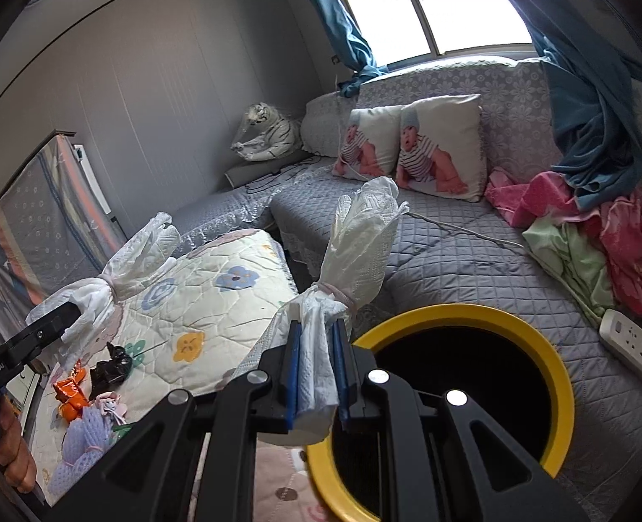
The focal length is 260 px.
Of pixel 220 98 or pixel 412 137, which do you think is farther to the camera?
pixel 220 98

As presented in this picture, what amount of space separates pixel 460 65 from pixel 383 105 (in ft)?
1.64

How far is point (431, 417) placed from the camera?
63mm

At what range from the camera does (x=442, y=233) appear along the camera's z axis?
1.974ft

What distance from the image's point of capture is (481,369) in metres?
0.25

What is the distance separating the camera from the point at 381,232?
0.15m

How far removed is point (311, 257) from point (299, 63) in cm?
216.4

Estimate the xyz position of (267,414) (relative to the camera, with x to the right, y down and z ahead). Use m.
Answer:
(-0.016, 0.045, 0.064)

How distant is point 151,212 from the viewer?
194.4 cm

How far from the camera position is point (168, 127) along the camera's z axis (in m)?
1.73

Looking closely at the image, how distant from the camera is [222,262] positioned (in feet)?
1.65

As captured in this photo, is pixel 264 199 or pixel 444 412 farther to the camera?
pixel 264 199

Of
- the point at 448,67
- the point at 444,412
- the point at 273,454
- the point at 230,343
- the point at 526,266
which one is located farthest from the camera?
the point at 448,67

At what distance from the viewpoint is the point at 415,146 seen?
0.84 meters

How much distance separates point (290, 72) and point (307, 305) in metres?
2.60

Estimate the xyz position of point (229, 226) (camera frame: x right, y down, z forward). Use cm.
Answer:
(-50.1, -19.2, 134.8)

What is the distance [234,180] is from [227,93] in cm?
86.3
